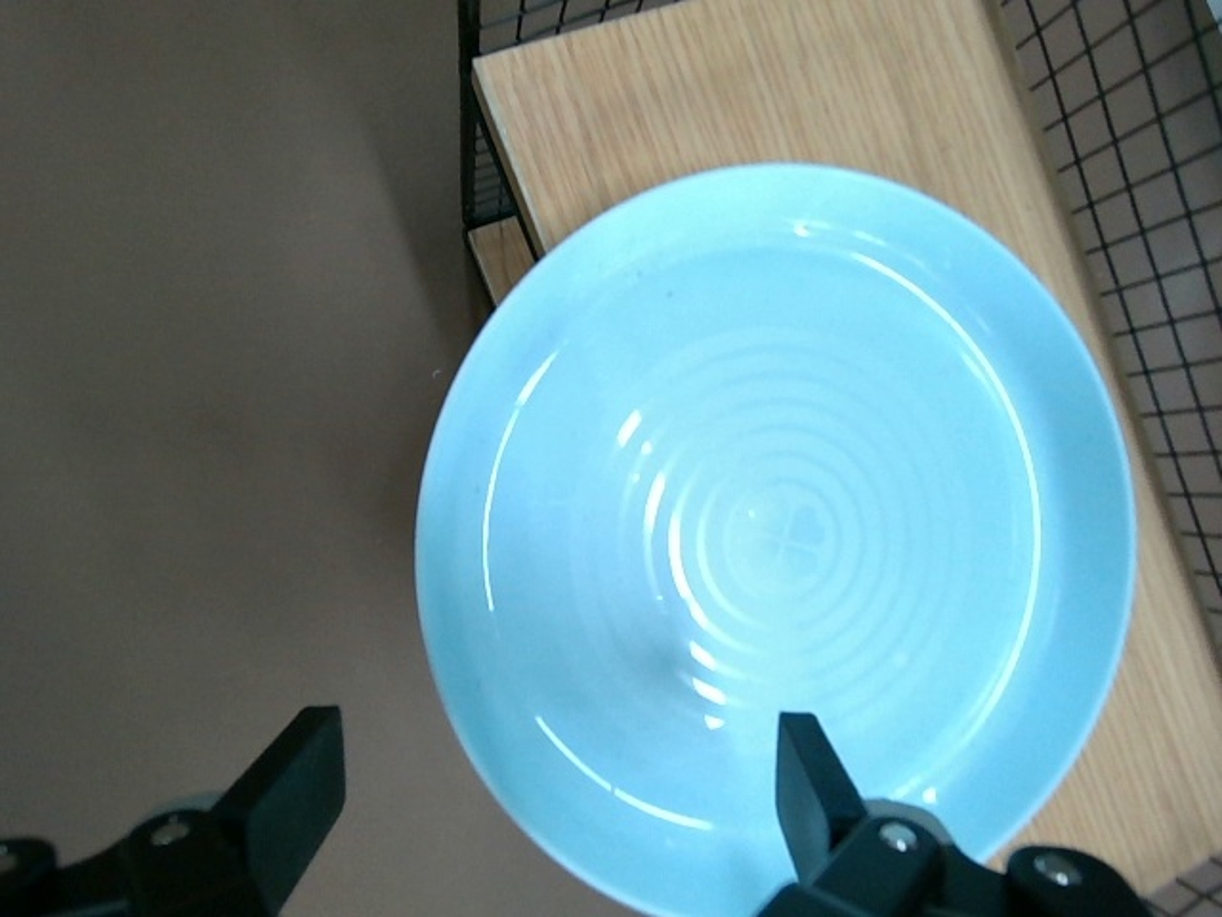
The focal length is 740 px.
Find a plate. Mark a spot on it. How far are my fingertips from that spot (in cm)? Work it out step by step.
Where the fingertips would meet: at (567, 730), depth ~ 16.4 cm
Plate: at (778, 449), depth ~ 18.1 cm
Forward = object depth - fingertip depth = 18.1 - 16.4 = 1.7 cm
Right of the fingertips ~ 5.0 cm
Down from the fingertips ~ -6.3 cm
Total distance = sqrt(forward**2 + right**2 + down**2) = sqrt(1.7**2 + 5.0**2 + (-6.3)**2) = 8.2 cm
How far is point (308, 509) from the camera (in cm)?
32.3
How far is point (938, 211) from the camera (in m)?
0.171
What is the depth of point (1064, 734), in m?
0.175
